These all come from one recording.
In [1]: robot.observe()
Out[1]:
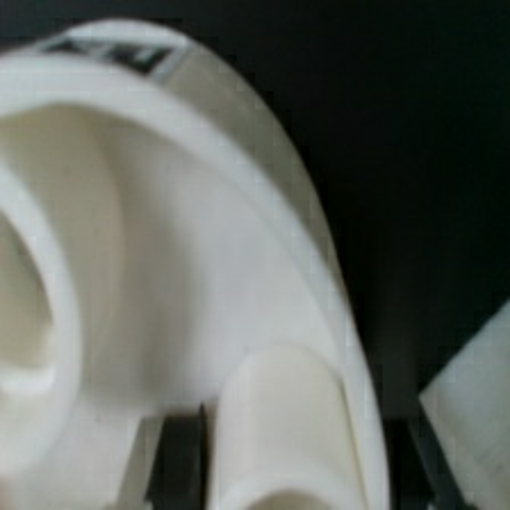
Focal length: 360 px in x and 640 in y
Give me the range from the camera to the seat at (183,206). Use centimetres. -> Approximately 6.9 cm.
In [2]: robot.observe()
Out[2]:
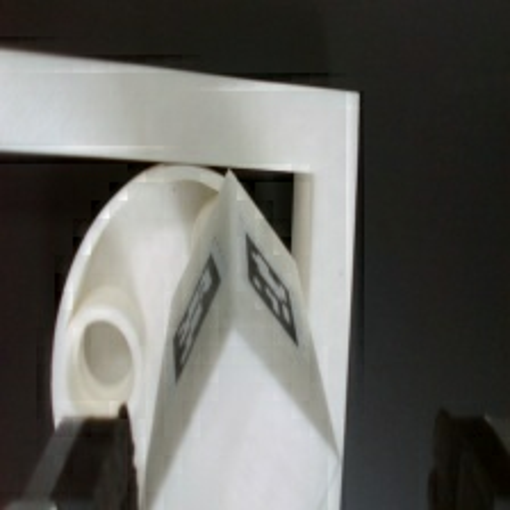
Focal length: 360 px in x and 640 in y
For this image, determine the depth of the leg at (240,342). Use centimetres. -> Approximately 7.8 cm.
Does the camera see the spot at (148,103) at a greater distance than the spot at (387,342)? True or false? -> False.
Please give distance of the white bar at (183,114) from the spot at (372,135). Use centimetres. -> Approximately 9.9 cm.
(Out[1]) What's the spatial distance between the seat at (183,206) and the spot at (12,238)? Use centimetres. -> Approximately 3.3 cm.
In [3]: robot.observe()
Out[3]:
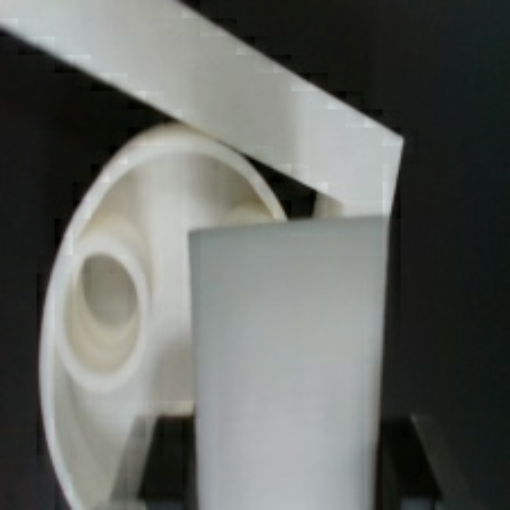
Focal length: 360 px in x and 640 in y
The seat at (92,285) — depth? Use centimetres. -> Approximately 15.3 cm.
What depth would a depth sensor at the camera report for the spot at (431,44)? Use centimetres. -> Approximately 17.4 cm.
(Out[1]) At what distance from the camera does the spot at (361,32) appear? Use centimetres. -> Approximately 7.4 cm.
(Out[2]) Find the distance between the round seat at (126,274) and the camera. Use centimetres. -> Approximately 16.1 cm.
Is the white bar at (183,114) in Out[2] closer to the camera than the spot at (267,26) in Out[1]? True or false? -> False.
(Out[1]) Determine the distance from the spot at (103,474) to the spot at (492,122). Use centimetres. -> Approximately 9.8 cm.
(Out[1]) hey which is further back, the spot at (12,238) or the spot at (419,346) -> The spot at (419,346).
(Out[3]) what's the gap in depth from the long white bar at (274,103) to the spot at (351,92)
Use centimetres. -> Approximately 3.7 cm.
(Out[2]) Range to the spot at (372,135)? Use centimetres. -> Approximately 18.4 cm.
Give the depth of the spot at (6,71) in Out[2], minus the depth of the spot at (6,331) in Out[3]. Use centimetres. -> -2.8 cm.
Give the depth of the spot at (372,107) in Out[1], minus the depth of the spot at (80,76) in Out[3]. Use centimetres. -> -6.6 cm.
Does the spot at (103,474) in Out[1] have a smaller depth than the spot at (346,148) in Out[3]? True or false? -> True.
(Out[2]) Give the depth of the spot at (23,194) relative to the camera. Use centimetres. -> Approximately 15.5 cm.
